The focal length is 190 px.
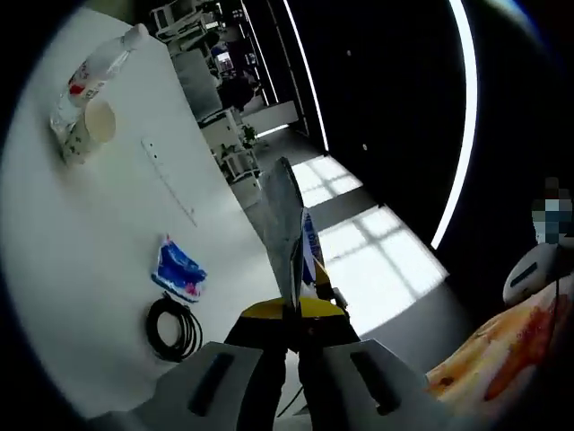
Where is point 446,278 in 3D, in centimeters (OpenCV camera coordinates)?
(211.5, 89.5, 185.6)

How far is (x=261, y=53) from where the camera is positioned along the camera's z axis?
382.7 cm

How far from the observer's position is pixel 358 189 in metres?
3.55

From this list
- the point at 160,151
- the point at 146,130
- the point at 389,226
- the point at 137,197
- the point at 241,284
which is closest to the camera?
the point at 137,197

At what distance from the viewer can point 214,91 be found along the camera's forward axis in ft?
2.79

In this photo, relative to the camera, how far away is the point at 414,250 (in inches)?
91.83

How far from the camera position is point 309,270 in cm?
21.1

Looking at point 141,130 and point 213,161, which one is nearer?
point 141,130

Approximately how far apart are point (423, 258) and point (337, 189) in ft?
7.11

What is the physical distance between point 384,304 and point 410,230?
1296mm

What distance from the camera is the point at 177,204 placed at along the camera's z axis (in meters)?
0.43

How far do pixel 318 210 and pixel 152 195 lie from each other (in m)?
3.19

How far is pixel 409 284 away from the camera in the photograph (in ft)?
6.69

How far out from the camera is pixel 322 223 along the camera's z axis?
3.19 meters

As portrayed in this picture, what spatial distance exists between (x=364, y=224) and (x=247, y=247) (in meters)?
2.44

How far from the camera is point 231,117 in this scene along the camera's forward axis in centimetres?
299.6

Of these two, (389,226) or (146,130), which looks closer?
(146,130)

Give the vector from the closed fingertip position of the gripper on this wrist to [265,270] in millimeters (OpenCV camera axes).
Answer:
(-166, 297, 992)

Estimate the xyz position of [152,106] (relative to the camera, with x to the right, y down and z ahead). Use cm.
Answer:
(-42.0, -32.2, 38.4)

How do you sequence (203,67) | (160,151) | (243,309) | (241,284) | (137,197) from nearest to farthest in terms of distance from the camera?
1. (137,197)
2. (160,151)
3. (243,309)
4. (241,284)
5. (203,67)

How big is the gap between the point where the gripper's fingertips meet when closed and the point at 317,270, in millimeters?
109

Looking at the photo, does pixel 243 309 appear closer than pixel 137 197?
No

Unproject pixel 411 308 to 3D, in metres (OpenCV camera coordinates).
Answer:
(1.477, 1.178, 1.806)

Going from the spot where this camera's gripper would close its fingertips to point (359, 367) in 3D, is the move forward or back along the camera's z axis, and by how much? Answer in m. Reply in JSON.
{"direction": "back", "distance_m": 0.079}

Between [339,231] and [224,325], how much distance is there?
2.79m

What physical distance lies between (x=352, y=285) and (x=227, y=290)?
7.177 feet

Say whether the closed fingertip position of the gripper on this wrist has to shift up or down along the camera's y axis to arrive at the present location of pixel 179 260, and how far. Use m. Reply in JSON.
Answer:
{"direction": "down", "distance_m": 0.038}
